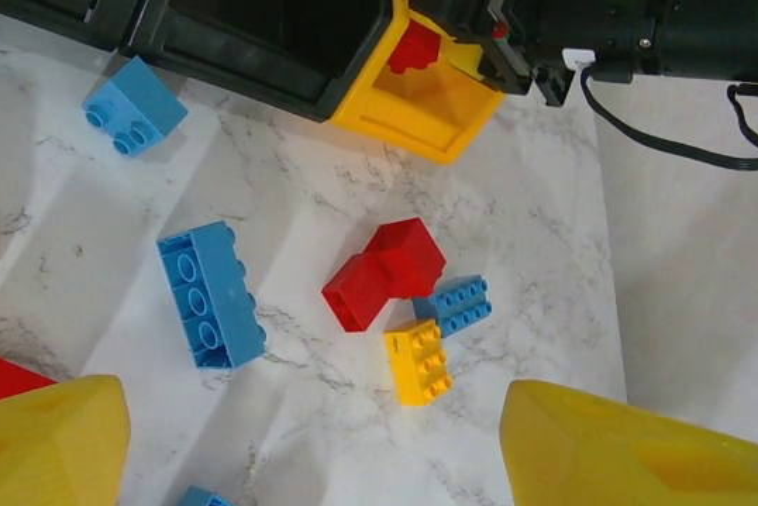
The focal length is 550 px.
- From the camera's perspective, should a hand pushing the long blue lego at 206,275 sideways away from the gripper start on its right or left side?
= right
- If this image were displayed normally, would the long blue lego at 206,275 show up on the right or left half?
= left
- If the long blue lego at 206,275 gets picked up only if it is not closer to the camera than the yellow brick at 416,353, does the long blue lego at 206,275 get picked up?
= no
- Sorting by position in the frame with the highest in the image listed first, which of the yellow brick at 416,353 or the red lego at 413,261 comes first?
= the red lego
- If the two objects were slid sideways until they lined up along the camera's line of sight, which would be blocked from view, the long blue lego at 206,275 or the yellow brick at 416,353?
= the yellow brick
